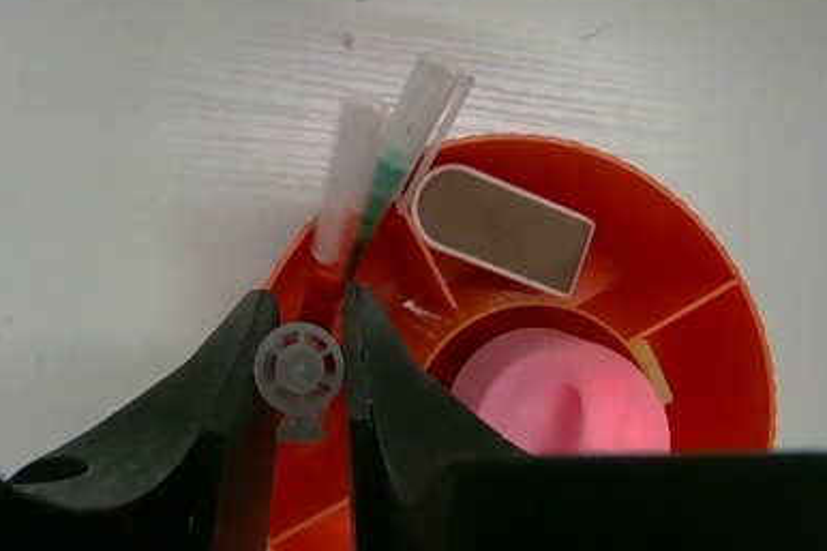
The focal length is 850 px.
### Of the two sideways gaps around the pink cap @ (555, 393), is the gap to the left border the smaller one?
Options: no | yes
no

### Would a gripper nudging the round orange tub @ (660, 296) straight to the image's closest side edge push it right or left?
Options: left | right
right

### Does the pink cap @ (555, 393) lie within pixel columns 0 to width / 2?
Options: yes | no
no

